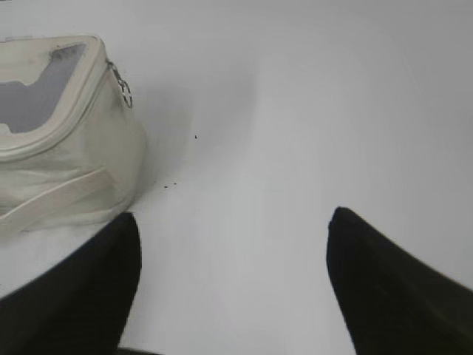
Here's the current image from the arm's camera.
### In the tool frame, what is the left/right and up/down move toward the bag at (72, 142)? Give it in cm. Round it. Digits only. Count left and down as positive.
[12, 3]

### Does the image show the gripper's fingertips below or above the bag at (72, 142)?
below

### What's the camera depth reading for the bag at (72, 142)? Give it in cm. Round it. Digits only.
29

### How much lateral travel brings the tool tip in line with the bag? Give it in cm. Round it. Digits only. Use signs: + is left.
12

